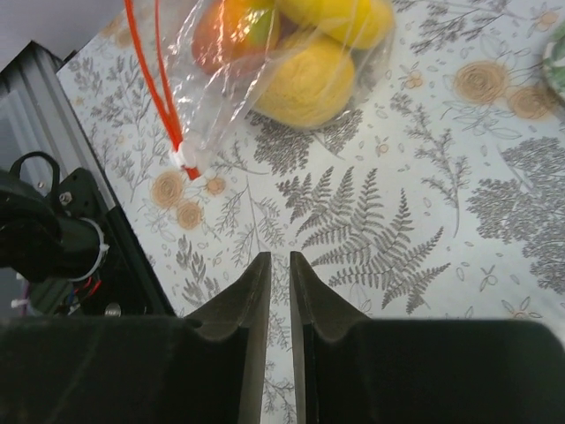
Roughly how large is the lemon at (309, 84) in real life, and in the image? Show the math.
True span ≈ 7.0 cm
Endpoints: (291, 126), (330, 39)
Span in pixels = √((330 - 291)² + (126 - 39)²) = 95 px
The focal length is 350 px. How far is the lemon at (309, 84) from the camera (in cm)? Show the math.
Depth = focal length × true span / span in pixels = 350 × 7.0 / 95 = 25.8 cm
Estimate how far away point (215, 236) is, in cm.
33.0
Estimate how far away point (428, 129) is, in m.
0.288
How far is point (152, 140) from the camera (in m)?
0.380
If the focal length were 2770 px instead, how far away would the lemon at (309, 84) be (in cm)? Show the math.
Depth = focal length × true span / span in pixels = 2770 × 7.0 / 95 = 204.1 cm
